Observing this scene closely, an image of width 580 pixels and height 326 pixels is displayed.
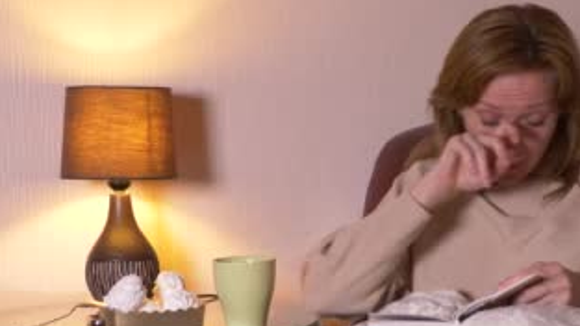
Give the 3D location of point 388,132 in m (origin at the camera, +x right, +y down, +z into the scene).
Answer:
(0.20, -0.06, 2.48)

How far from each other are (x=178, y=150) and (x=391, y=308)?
0.74 m

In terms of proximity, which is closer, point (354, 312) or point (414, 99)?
point (354, 312)

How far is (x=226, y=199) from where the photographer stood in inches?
92.6

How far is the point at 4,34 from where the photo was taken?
2.19 metres

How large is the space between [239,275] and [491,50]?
52 cm

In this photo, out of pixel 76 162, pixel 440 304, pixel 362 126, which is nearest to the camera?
pixel 440 304

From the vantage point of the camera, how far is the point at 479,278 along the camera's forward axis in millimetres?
1857

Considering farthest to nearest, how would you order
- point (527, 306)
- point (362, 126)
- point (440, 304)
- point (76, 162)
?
1. point (362, 126)
2. point (76, 162)
3. point (440, 304)
4. point (527, 306)

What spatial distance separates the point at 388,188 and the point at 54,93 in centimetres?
63

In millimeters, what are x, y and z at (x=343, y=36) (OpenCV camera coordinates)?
(109, -257, 2432)

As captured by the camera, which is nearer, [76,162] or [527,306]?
[527,306]

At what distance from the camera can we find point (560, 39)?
1.83 metres

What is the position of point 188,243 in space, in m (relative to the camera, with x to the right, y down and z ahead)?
(-0.20, 0.16, 2.33)

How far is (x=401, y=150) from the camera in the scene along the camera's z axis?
88.3 inches

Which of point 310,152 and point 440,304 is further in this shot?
point 310,152

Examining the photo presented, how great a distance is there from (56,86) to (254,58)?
0.38 metres

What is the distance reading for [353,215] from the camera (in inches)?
96.9

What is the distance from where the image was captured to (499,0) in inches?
101

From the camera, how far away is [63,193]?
7.34 ft

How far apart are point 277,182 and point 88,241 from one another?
39 centimetres

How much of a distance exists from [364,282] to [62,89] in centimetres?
73

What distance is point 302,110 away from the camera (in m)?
2.40
